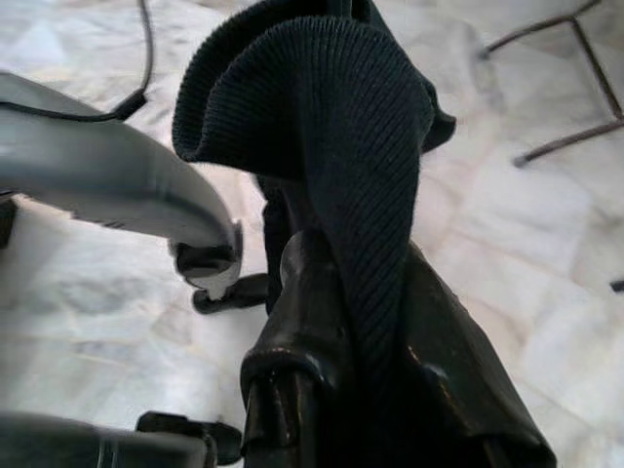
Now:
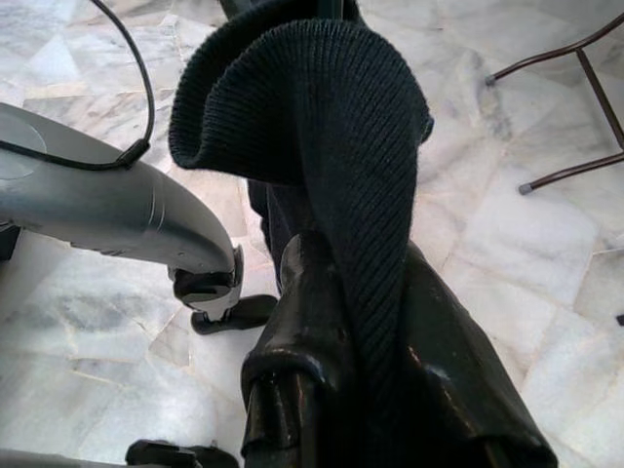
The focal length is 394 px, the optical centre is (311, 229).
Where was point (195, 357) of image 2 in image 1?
[197, 336]
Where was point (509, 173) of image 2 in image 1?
[504, 145]
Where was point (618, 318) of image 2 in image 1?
[612, 285]
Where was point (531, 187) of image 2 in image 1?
[526, 159]
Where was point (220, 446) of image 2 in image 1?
[227, 420]
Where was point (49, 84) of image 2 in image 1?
[36, 69]
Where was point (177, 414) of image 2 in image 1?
[183, 392]
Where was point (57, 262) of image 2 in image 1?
[55, 249]
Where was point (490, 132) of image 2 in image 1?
[485, 105]
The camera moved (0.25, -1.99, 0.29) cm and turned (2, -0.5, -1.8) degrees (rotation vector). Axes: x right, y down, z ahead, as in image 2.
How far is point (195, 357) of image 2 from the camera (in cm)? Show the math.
In image 1: (197, 336)
Lens distortion: small
With the camera's turn undone = (197, 336) rotated by (-2, 0.5, 1.8) degrees = (196, 347)
Disparity in y = 347 - 357 = -10 px
Pixels from centre = 347 - 229 = 118 px
Depth = (focal length * move down - pixels from centre * move ahead) / disparity = (394 * (-1.99) - 118 * 0.29) / (-10) = (-784.06 - 34.22) / (-10) = -818.28 / (-10) = 81.8 cm
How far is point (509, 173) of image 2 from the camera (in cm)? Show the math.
In image 1: (504, 145)
Lens distortion: small
With the camera's turn undone = (504, 145) rotated by (-2, 0.5, 1.8) degrees = (509, 165)
Disparity in y = 165 - 173 = -8 px, too small to triangulate
Estimated depth: about 105.3 cm
